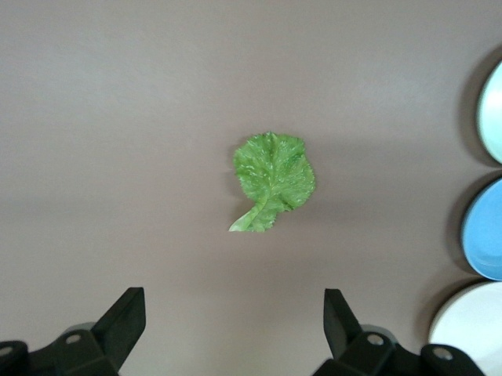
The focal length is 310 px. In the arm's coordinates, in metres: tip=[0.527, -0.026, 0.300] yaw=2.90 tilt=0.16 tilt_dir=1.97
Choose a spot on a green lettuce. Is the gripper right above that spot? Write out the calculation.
Green lettuce: at (274, 172)
Where the gripper would land: (227, 189)
Gap right in the picture: about 0.071 m
Gap up in the picture: about 0.026 m
Picture right, in the arm's axes = (cos(yaw), sin(yaw)) = (cos(2.90), sin(2.90)) = (-0.971, 0.239)
Picture up, in the arm's axes = (-sin(yaw), cos(yaw)) = (-0.239, -0.971)
Move = gap right * picture right + gap up * picture up = 0.071 * (-0.971, 0.239) + 0.026 * (-0.239, -0.971) = (-0.075, -0.008) m
New position = tip + move = (0.527, -0.026) + (-0.075, -0.008) = (0.452, -0.034) m
Distance to move = sqrt((-0.075)^2 + (-0.008)^2) = 0.075 m
Lined up (within 0.02 m)? 0.075 >= 0.02, so no
